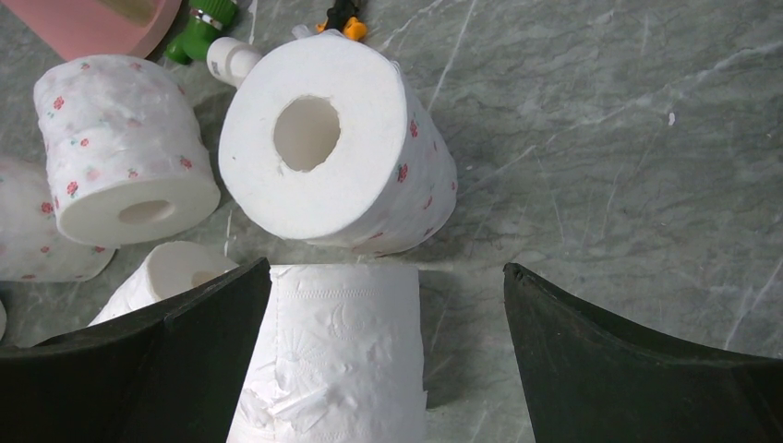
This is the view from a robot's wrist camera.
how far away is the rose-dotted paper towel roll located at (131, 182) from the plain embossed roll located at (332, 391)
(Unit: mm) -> About 205 mm, straight-line.
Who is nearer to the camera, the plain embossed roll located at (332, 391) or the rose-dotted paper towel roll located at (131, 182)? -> It's the plain embossed roll.
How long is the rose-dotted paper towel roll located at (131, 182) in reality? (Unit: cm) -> Estimated 15.1 cm.
